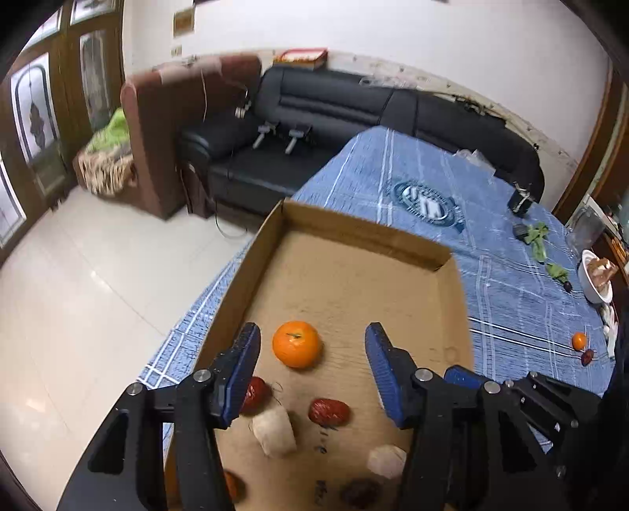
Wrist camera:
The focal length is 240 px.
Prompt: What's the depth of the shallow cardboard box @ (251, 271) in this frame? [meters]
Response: 0.208 meters.

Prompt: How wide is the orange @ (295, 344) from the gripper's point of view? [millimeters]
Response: Something like 38 millimeters.

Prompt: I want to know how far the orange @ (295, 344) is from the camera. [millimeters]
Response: 162 millimeters, roughly.

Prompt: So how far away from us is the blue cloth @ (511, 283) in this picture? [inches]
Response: 10.8 inches.

